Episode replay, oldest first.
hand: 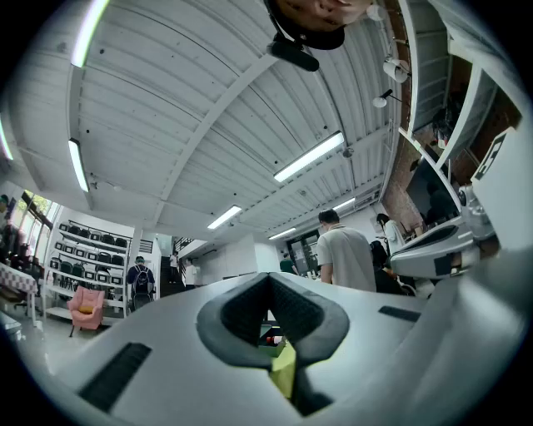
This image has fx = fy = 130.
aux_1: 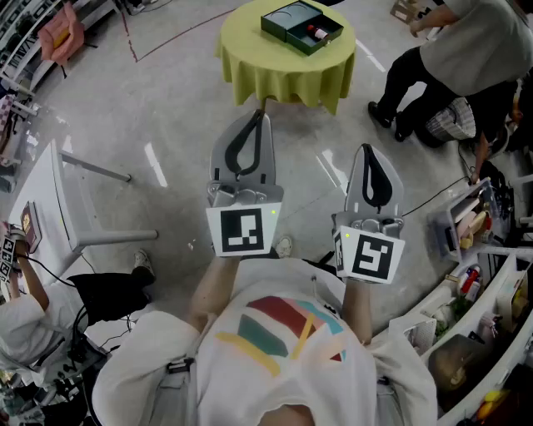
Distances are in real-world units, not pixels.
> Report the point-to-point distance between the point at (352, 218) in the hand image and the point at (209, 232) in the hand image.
It's about 5.66m.
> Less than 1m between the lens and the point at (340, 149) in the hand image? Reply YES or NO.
NO
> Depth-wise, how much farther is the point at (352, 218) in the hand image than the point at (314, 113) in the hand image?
It's 3.35m deeper.
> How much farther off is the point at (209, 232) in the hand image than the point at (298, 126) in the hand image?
The point at (209, 232) in the hand image is farther by 2.45m.
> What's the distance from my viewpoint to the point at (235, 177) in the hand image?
Approximately 2.26m.
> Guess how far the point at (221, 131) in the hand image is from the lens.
Close to 1.45m.
